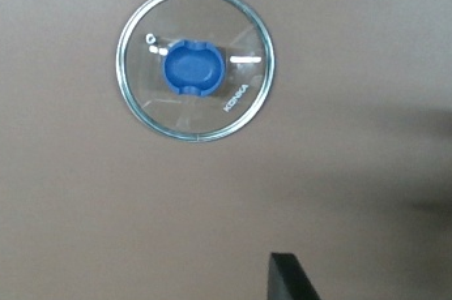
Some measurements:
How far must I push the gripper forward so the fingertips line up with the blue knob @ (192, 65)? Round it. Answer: 0.35 metres or so.
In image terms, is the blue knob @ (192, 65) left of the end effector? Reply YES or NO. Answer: NO
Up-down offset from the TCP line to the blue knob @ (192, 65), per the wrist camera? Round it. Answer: Target offset 0.06 metres up.
